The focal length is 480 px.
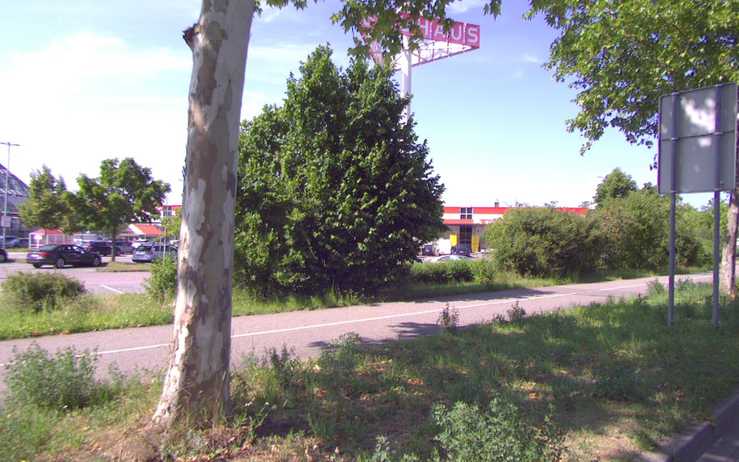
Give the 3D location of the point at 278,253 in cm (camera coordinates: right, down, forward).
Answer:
(-234, 56, 1230)

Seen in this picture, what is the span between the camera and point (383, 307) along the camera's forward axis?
11148mm

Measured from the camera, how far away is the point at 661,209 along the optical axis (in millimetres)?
30110

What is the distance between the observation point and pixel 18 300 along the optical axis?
721 cm

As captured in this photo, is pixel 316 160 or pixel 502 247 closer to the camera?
pixel 316 160

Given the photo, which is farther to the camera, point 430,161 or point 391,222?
point 430,161

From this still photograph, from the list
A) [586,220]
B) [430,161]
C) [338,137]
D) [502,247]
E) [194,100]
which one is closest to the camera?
[194,100]

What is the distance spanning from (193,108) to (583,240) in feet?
74.0

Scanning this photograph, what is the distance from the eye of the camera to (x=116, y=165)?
103ft

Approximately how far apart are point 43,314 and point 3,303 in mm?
981

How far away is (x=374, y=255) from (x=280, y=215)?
3.13m

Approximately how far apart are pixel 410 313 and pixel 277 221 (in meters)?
4.01

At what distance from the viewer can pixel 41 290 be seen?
28.8 ft

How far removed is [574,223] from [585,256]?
2.72 m

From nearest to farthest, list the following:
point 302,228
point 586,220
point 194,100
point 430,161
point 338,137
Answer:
point 194,100 < point 302,228 < point 338,137 < point 430,161 < point 586,220

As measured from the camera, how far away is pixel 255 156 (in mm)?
13328

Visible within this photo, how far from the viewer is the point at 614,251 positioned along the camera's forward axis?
1120 inches

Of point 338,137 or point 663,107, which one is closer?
point 663,107

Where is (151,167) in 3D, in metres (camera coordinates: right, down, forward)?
(-14.83, -4.14, 32.21)

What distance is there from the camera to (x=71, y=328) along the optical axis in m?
7.59

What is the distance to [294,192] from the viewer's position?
12.4 meters

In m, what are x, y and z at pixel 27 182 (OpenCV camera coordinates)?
(-23.83, -3.27, 32.55)

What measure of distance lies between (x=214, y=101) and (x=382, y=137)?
12.0m
